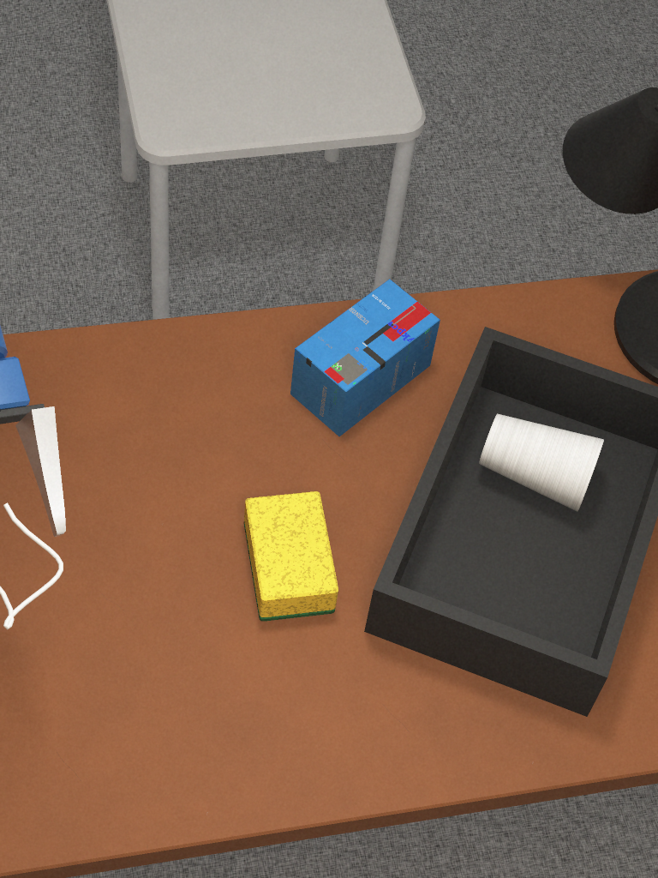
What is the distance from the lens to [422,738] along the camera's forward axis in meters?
1.281

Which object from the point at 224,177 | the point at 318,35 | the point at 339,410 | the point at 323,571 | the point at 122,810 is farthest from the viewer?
the point at 224,177

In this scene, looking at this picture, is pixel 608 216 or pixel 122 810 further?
pixel 608 216

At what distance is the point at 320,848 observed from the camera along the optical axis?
7.124ft

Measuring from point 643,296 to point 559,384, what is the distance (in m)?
0.172

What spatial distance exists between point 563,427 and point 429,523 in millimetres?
172

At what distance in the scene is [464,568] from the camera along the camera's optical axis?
137.3cm

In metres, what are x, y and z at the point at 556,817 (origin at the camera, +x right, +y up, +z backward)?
(0.325, -0.540, -2.225)

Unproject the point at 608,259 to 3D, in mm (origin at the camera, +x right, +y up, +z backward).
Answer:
(509, 327, -2836)

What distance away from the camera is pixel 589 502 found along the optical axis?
142.2cm

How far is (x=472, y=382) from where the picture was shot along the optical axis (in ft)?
4.588

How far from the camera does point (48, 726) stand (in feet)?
4.138

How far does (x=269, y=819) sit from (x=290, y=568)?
0.685 ft

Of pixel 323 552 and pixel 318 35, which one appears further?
pixel 318 35

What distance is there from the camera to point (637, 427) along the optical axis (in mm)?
1448

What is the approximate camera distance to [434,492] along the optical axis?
1.388m

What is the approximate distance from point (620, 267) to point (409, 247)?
38.6 centimetres

